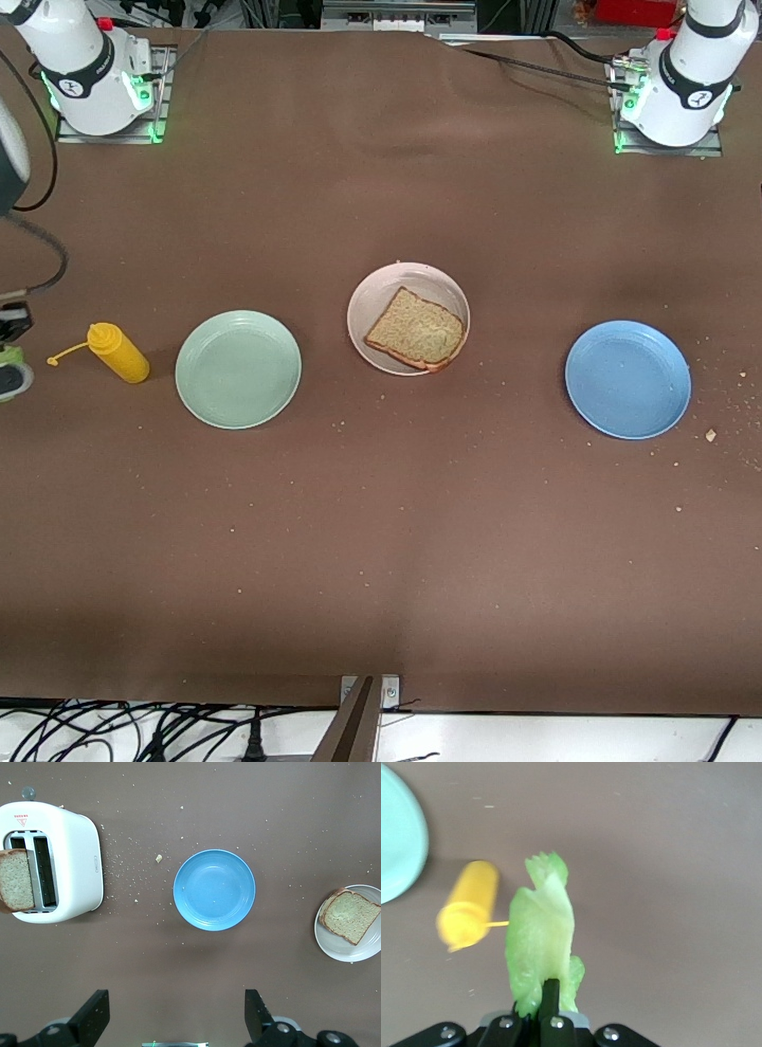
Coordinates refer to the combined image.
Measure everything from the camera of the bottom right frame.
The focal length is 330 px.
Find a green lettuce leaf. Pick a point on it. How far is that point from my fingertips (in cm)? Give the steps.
Where the fingertips would meet: pixel (541, 999), depth: about 16.4 cm
Green lettuce leaf: pixel (541, 940), depth: about 15.9 cm
Ahead = object depth - fingertip depth = 15.9 - 16.4 = -0.5 cm
Right of the fingertips: about 0.0 cm
Down from the fingertips: about -3.0 cm
Straight-line distance = sqrt(ahead^2 + right^2 + down^2) = sqrt((-0.5)^2 + 0.0^2 + (-3.0)^2) = 3.0 cm
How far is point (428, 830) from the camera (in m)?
0.423
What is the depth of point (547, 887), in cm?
18.0
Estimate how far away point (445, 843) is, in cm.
43.2
